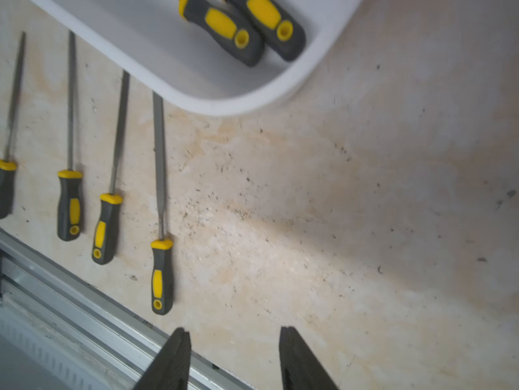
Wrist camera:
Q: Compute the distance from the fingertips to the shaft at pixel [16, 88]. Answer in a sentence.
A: The shaft at pixel [16, 88] lies roughly 28.0cm from the fingertips.
